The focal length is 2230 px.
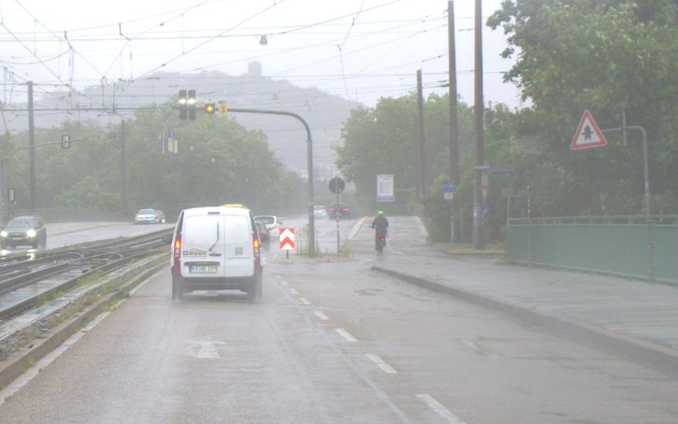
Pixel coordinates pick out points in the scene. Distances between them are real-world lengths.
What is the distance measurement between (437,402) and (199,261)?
76.6 feet

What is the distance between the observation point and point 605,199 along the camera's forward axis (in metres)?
56.8

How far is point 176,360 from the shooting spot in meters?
24.1

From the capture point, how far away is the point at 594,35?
5626cm

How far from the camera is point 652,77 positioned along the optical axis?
184 ft

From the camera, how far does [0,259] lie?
70003 mm

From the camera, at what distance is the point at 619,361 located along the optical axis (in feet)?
80.0

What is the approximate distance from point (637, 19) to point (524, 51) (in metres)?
10.0

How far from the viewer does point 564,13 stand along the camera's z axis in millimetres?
57624

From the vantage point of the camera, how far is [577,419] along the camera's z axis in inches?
689

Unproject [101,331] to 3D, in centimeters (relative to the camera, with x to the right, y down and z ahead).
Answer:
(-316, 159, 2964)

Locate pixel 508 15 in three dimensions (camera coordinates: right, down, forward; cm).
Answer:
(493, -566, 6519)

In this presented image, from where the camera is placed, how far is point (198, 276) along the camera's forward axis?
4209 centimetres

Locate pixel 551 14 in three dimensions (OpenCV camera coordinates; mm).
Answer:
(6063, -5581, 64155)

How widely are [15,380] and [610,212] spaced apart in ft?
104
